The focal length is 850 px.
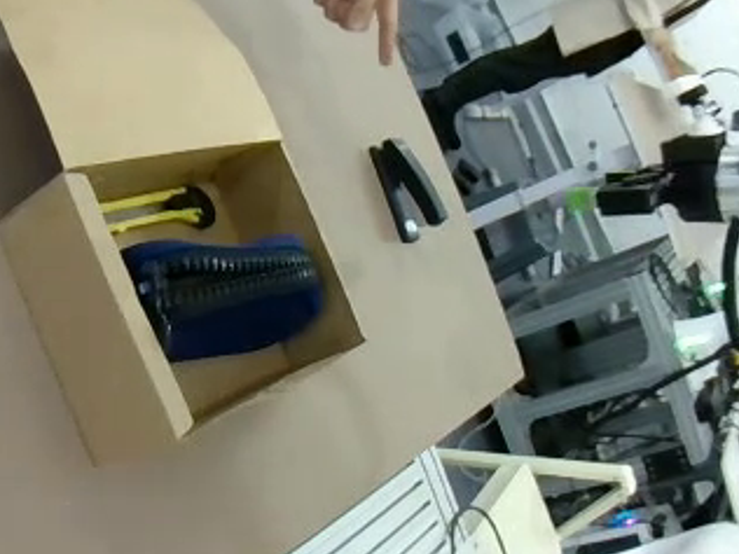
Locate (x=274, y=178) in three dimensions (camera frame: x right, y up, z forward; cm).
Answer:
(-7.6, 8.1, 69.4)

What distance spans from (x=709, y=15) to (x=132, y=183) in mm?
3512

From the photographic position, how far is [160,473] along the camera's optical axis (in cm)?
57.9

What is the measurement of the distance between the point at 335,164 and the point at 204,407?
0.371 m

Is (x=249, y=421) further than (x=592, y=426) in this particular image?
No

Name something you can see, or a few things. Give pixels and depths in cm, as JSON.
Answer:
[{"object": "pouch", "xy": [228, 291], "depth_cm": 55.8}, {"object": "knife", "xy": [153, 209], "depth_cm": 65.8}]

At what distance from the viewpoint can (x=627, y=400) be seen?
2.609m

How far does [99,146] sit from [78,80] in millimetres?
50

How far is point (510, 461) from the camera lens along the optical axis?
155.0 cm

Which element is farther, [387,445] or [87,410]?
[387,445]

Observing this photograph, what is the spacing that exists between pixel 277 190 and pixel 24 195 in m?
0.213

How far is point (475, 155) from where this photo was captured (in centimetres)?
357.2

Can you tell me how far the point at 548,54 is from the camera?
9.169 ft

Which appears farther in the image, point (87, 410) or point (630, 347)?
point (630, 347)

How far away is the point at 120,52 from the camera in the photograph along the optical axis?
0.575 meters

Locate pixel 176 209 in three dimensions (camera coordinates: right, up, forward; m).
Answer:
(-0.154, 0.056, 0.672)

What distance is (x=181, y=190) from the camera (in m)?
0.689

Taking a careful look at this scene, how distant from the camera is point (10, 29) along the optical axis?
1.631ft
